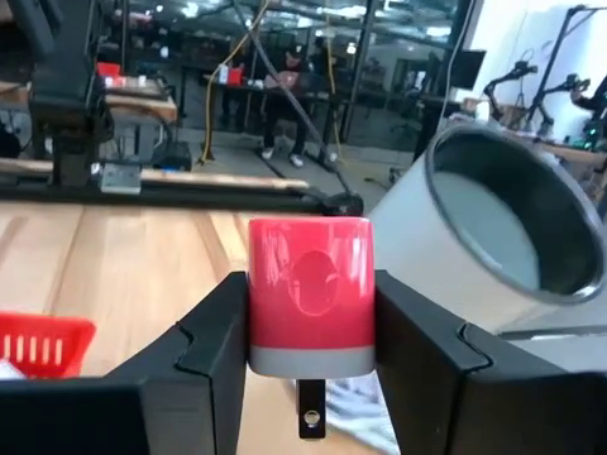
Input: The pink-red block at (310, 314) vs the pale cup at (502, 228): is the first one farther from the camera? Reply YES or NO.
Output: NO.
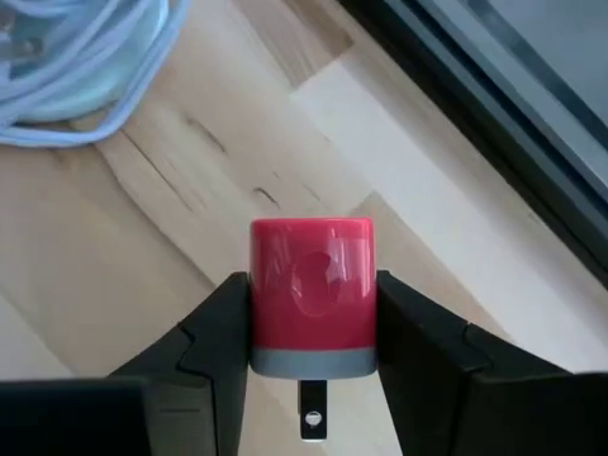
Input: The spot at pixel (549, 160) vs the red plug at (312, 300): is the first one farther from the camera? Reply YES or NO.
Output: YES.
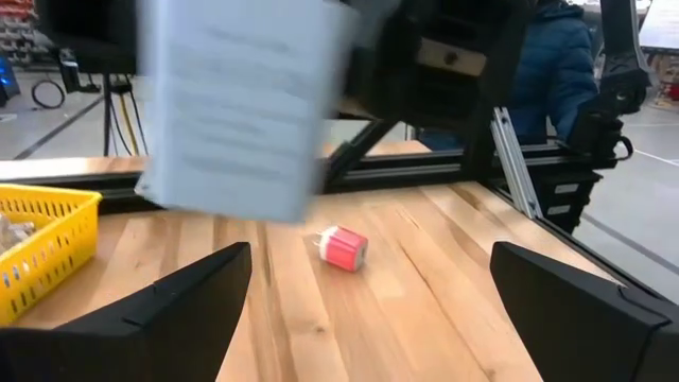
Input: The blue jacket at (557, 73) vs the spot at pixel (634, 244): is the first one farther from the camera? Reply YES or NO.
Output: NO.
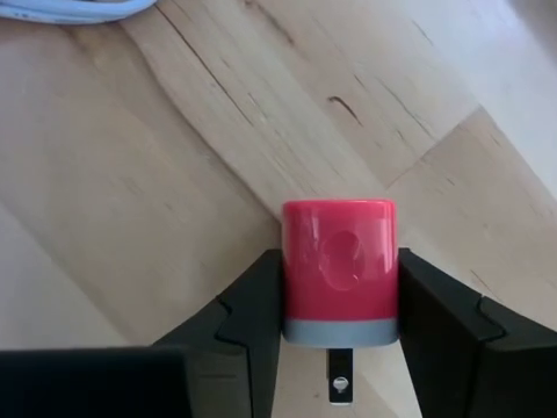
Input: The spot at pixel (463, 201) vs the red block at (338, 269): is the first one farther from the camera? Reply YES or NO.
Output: YES.
